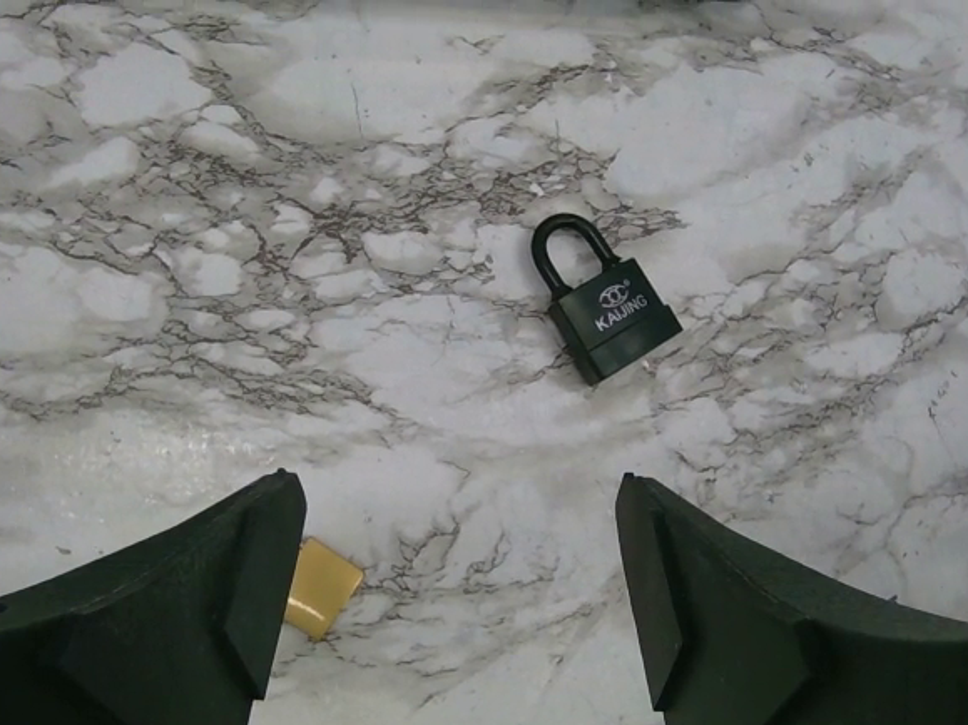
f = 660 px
From the look of it, the black padlock at (611, 321) is thirteen inches from the camera.
For the fingers to line up with the black padlock at (611, 321), the hand should shift three inches right.
